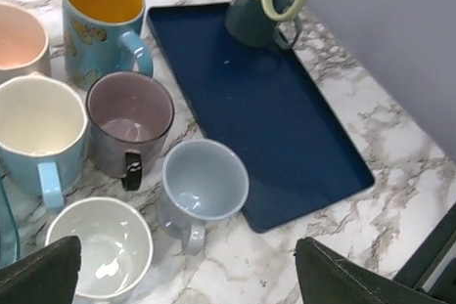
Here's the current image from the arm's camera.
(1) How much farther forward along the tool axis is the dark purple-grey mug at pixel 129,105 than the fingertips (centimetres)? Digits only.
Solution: 27.9
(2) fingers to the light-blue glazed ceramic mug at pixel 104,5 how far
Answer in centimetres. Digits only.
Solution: 38.1
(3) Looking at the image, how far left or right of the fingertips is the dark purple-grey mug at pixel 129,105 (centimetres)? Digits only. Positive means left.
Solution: +7.7
